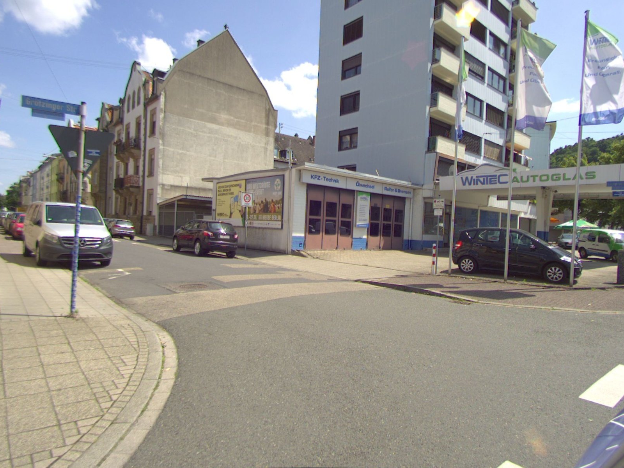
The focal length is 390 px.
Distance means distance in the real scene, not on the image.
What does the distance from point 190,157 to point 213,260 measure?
75.3 feet

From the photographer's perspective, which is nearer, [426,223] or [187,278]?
[187,278]

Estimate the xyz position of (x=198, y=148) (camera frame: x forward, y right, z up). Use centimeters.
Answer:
(3564, -1044, 763)

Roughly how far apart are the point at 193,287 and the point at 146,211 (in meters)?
29.6

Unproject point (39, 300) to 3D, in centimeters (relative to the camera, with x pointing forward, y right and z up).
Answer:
(642, -451, -105)

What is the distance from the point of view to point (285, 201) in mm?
19039

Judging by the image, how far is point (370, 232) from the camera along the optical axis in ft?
72.7

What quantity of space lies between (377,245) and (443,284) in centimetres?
1195

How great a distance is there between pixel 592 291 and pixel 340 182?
1222cm

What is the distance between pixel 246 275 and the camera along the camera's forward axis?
35.9 feet

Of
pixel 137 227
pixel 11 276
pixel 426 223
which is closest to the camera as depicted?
pixel 11 276

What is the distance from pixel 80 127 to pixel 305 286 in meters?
5.69

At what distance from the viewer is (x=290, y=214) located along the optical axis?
18.7 metres

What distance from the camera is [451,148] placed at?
80.7ft

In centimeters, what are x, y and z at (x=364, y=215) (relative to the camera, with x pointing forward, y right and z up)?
(2152, 292, 101)

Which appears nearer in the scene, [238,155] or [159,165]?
[159,165]

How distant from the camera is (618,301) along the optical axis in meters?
9.11

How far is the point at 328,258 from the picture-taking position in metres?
17.1

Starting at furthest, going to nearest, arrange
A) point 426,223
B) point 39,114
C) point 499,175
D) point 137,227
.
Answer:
point 137,227
point 426,223
point 499,175
point 39,114

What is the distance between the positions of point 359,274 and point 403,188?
12144 millimetres

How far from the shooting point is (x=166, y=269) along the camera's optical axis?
447 inches

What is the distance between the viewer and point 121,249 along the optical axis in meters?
17.9
